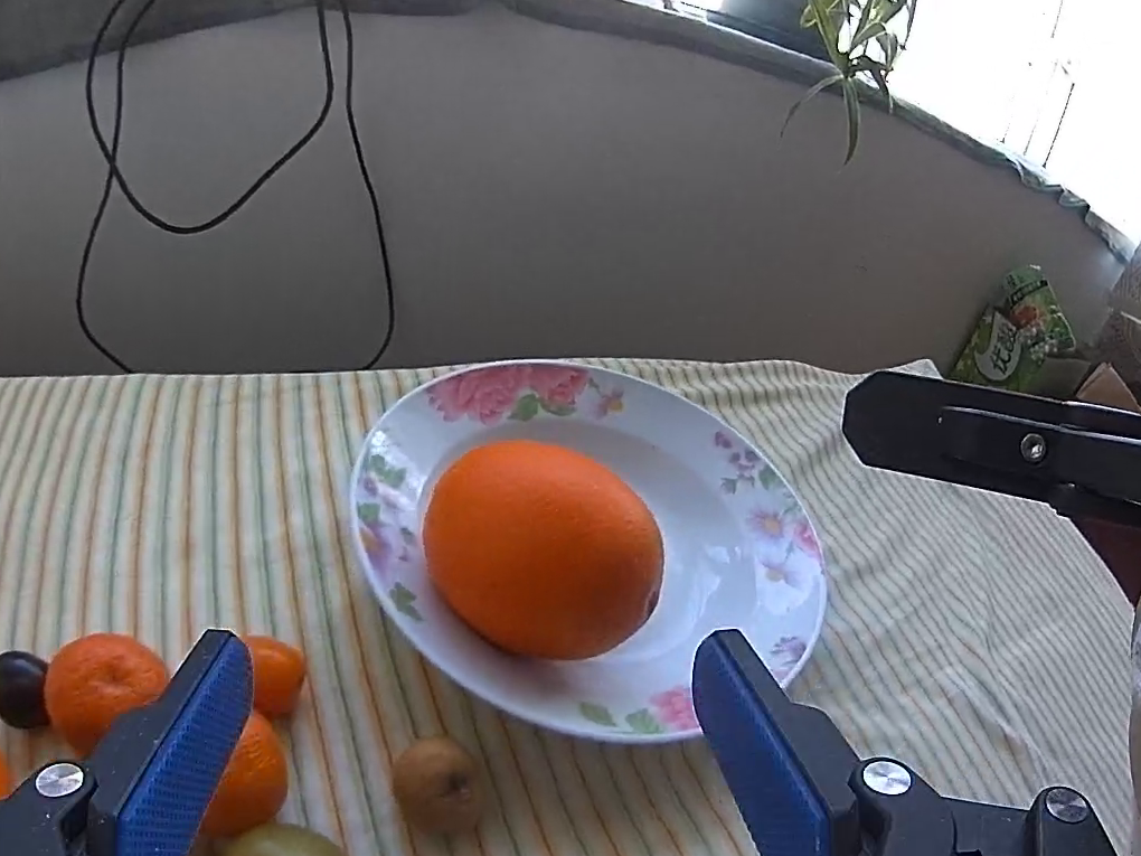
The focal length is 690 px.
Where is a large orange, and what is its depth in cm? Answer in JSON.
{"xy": [544, 548], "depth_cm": 18.6}
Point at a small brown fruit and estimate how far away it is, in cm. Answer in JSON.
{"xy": [437, 783], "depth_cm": 16.8}
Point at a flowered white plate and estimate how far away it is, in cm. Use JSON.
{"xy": [756, 513], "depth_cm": 26.5}
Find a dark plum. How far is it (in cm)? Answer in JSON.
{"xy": [20, 688], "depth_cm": 16.4}
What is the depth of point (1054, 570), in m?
0.296
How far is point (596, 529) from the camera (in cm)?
18.7
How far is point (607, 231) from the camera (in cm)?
53.5
